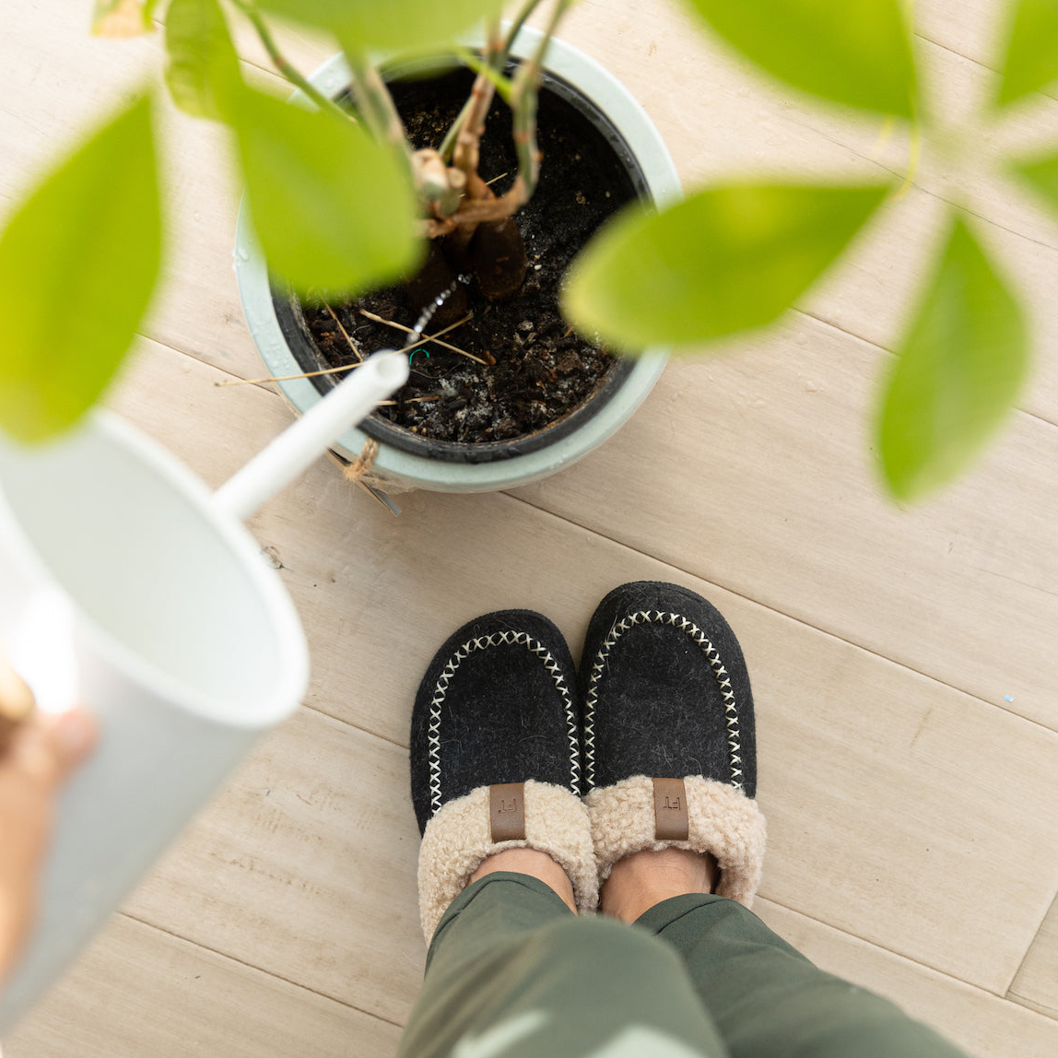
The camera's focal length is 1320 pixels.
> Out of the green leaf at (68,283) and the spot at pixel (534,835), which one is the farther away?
spot at pixel (534,835)
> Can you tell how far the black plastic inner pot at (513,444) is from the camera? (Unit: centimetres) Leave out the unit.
69.8
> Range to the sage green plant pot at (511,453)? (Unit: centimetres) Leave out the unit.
70.0
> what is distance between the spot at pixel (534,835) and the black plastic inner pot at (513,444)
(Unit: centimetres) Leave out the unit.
41.1
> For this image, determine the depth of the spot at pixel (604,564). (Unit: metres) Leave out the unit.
0.982
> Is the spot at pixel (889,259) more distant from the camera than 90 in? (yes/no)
no
